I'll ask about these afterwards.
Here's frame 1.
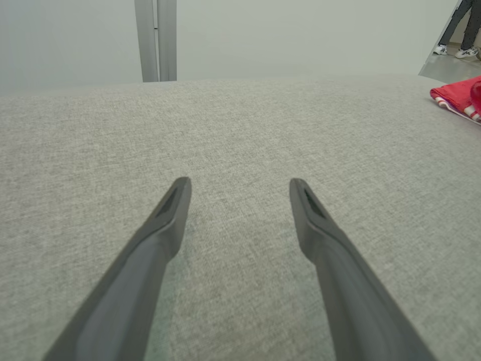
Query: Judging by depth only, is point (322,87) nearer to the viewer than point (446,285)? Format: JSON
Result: {"answer": false}
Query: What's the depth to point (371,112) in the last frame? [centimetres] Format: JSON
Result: {"answer_cm": 24.7}
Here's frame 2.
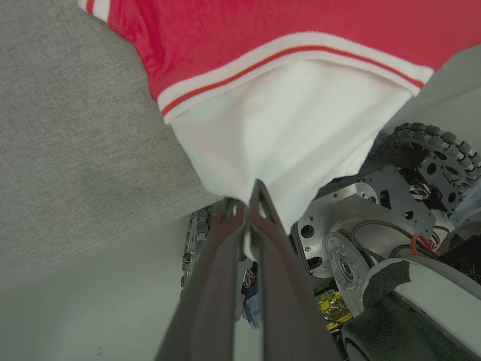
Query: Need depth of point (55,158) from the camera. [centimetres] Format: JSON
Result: {"answer_cm": 15.8}
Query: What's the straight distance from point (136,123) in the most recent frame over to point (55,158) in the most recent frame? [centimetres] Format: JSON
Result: {"answer_cm": 5.8}
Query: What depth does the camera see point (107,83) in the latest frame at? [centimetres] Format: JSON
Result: {"answer_cm": 15.0}
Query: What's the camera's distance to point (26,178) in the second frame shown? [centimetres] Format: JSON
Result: {"answer_cm": 15.7}
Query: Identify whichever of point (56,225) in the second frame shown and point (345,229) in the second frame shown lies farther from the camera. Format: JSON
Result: {"answer": "point (345,229) in the second frame shown"}
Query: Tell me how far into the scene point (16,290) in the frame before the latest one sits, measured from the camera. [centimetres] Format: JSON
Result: {"answer_cm": 8.2}
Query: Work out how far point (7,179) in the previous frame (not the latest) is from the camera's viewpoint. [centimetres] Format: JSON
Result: {"answer_cm": 11.6}
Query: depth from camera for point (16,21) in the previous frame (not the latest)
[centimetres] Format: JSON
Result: {"answer_cm": 36.7}
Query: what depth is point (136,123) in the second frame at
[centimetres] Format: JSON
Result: {"answer_cm": 16.3}
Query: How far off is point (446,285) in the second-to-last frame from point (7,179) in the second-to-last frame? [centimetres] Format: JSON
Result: {"answer_cm": 21.7}
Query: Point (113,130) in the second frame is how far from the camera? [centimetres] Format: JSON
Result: {"answer_cm": 16.1}
